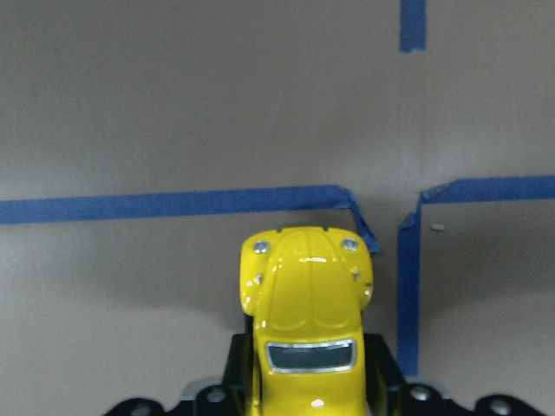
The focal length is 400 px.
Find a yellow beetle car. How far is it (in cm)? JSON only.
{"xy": [305, 279], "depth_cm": 13.4}
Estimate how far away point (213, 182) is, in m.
0.17
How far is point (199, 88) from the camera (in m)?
0.16
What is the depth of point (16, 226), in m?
0.17
